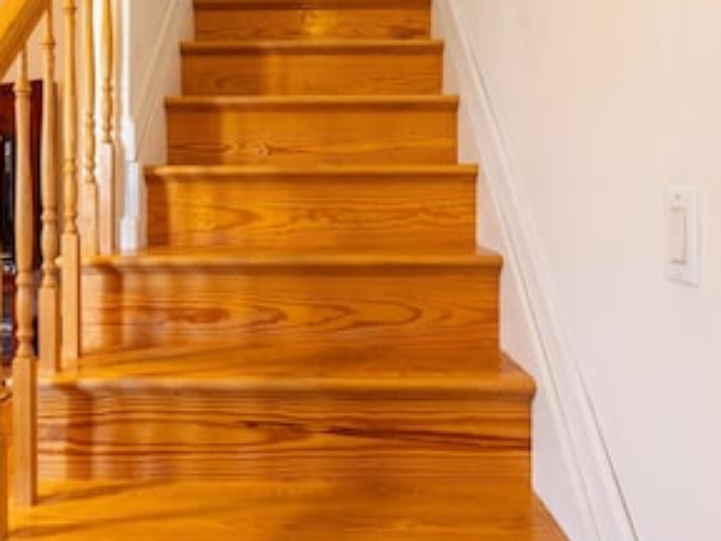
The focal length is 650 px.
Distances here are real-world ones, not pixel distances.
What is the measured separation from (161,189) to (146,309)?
34 centimetres

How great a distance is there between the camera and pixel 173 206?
1542 mm

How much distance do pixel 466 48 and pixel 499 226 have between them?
0.56 m

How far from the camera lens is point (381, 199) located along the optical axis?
5.14 ft

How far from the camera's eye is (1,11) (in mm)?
949

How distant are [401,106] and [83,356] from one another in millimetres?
1008

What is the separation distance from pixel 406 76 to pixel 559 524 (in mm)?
1295

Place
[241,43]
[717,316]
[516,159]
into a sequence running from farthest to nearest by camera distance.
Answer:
[241,43] > [516,159] > [717,316]

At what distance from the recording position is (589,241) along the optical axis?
1.03 m

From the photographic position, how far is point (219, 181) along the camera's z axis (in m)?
1.54

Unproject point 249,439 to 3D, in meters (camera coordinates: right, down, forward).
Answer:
(-0.21, 0.29, 1.19)

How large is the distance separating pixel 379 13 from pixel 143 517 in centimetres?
165

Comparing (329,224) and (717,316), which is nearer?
(717,316)

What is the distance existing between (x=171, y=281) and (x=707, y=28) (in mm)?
1035

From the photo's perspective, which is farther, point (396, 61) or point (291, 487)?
point (396, 61)

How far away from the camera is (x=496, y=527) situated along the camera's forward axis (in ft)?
3.67

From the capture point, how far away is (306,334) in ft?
4.52

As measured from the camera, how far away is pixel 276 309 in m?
1.37

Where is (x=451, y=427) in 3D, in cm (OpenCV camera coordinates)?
(15, 27, 121)

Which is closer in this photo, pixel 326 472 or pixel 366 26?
pixel 326 472

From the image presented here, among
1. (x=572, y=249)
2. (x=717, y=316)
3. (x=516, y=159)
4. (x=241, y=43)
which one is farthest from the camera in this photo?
(x=241, y=43)

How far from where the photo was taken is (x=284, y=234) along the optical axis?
1.55m

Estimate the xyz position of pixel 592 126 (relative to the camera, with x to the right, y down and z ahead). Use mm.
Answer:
(340, -222, 992)
